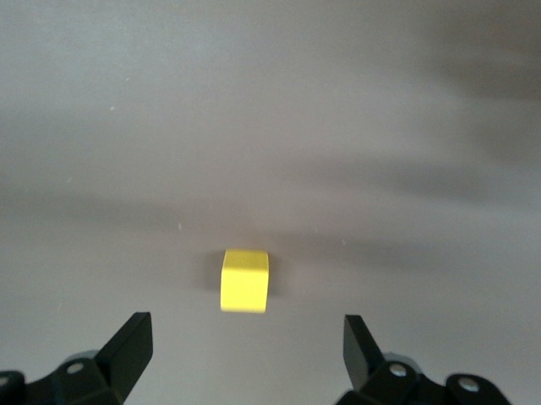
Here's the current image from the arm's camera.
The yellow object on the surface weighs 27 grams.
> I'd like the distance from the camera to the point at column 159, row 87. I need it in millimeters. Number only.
330
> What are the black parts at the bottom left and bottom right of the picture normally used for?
Gripping and holding objects.
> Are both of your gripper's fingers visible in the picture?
Yes, both are visible.
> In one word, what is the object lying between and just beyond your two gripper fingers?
Block
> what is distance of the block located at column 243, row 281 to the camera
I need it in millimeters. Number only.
345
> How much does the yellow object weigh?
27 grams.
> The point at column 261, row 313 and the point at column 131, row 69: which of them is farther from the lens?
point at column 261, row 313
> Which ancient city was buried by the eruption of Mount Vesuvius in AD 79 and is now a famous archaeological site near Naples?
Pompeii was buried by the eruption of Mount Vesuvius in AD 79.
